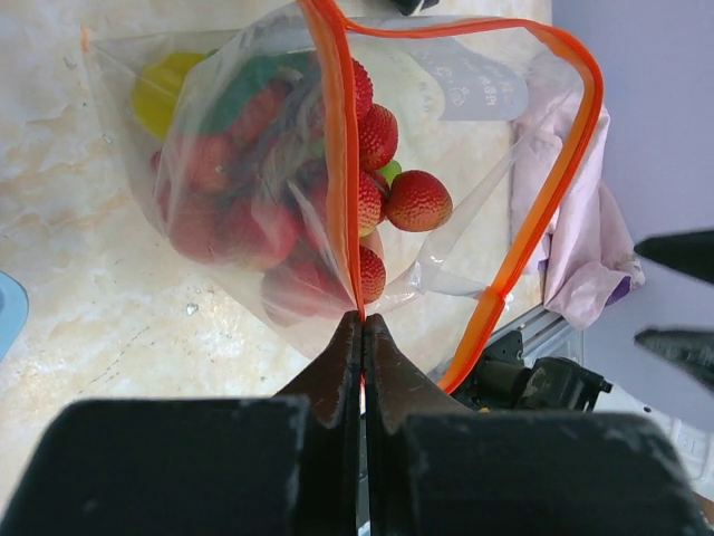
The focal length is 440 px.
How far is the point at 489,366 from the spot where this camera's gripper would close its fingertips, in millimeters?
442

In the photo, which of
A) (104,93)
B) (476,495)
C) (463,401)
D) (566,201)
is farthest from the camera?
(566,201)

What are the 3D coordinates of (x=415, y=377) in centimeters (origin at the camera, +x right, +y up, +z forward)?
(1.1, -2.3, 9.1)

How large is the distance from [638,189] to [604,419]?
0.757m

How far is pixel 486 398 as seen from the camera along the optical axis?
1.761ft

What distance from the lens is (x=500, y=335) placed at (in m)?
0.607

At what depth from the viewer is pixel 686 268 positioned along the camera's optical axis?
219 mm

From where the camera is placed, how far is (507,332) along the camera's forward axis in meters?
0.620

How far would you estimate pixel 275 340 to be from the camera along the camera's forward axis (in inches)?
14.90

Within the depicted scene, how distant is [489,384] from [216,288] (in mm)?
356

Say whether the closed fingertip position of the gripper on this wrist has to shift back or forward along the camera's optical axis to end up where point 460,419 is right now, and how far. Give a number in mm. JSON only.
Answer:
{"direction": "back", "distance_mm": 116}

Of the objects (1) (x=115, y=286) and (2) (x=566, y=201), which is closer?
(1) (x=115, y=286)

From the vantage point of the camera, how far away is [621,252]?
26.84 inches

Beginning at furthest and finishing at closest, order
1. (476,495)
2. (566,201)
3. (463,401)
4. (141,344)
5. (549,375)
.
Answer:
1. (566,201)
2. (463,401)
3. (549,375)
4. (141,344)
5. (476,495)

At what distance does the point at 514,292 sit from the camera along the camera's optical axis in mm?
626

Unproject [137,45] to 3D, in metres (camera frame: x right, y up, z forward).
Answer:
(-0.150, 0.149, 0.287)

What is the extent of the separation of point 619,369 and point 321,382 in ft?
2.674

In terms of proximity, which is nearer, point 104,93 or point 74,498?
point 74,498

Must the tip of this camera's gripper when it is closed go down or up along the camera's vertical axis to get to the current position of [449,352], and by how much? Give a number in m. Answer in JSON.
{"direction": "down", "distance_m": 0.084}

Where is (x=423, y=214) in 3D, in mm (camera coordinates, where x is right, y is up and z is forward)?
(30, 27, 218)

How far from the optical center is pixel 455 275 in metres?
0.532

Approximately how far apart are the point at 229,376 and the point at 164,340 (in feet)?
0.205

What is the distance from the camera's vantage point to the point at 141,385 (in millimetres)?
310

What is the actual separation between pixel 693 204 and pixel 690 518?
2.447 feet

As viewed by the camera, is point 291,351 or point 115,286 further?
point 291,351

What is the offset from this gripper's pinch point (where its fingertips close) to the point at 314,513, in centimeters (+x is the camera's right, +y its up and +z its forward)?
(-0.6, -0.7, -10.4)

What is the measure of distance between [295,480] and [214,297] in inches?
12.83
